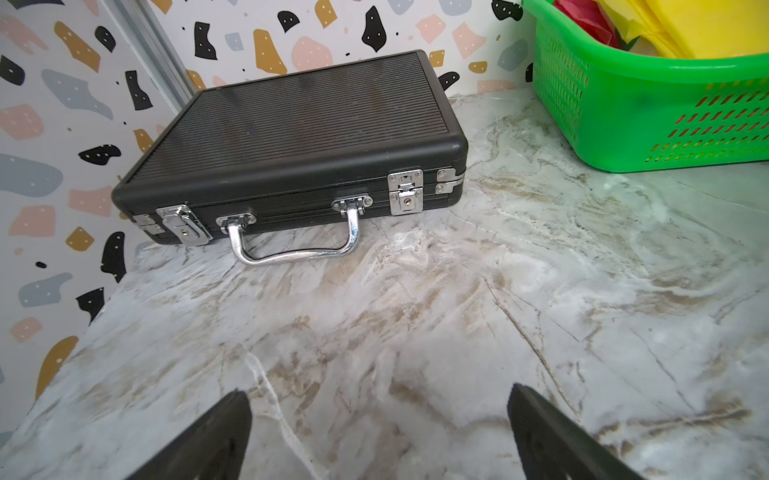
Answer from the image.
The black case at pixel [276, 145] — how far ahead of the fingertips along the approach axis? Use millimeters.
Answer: 183 mm
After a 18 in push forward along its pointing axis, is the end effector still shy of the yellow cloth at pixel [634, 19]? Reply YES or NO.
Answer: NO
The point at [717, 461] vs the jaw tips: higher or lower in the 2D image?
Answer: lower
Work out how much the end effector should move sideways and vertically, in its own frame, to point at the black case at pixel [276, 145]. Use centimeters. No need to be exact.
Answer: 9 cm left, then 6 cm up
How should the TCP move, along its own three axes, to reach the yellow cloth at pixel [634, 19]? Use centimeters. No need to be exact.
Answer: 20 cm right, then 14 cm up, then 21 cm forward
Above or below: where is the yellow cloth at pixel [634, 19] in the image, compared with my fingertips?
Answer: above
